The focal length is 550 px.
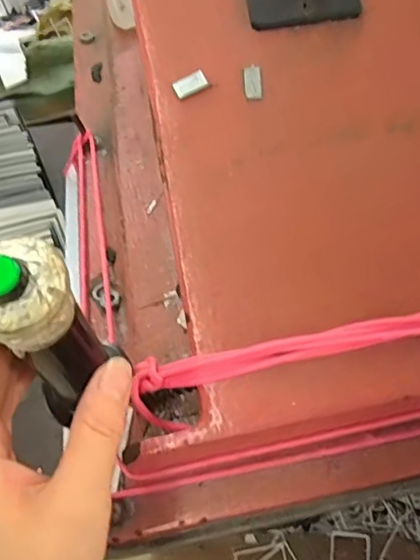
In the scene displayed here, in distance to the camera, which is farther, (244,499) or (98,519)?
(244,499)

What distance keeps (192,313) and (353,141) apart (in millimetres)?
139

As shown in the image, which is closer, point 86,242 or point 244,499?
point 244,499

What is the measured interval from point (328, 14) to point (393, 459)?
27.9 centimetres

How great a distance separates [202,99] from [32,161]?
26.8cm

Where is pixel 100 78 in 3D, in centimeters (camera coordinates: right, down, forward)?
(-10.5, -19.5, 51.9)

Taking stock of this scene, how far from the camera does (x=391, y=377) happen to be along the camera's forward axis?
1.038 feet

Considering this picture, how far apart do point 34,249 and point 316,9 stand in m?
0.224

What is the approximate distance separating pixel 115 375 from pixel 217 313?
8.6 centimetres

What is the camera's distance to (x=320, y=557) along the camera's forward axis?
120.0cm

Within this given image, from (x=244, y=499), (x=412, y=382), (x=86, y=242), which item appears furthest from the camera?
(x=86, y=242)

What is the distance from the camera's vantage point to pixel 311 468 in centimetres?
34.8

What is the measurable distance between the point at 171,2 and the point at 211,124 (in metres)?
0.081

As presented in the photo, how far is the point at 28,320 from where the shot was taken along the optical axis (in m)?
0.214

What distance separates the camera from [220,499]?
34.8 cm

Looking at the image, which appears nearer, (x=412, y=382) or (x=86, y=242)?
(x=412, y=382)

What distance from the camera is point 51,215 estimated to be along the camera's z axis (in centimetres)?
51.0

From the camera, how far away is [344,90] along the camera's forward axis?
1.046ft

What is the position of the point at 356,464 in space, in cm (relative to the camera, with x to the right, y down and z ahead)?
(9.2, 11.3, 34.6)

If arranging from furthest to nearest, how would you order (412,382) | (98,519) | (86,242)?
(86,242) → (412,382) → (98,519)

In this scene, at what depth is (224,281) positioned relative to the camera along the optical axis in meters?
0.320

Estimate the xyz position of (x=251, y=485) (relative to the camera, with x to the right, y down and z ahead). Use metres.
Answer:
(0.027, 0.125, 0.349)

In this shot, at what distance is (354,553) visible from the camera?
121.2 cm
